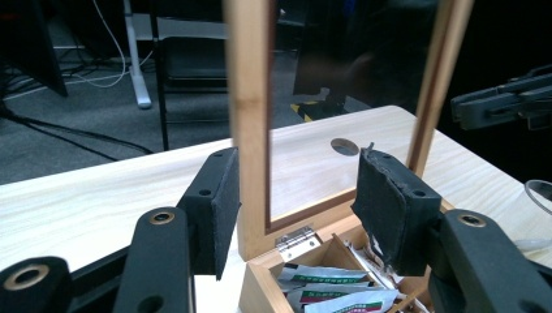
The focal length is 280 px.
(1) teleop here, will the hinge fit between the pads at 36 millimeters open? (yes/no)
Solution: yes
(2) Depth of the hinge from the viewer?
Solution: 234 millimeters
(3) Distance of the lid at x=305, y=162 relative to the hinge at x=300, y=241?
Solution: 67 millimeters
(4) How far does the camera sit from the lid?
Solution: 225 millimeters
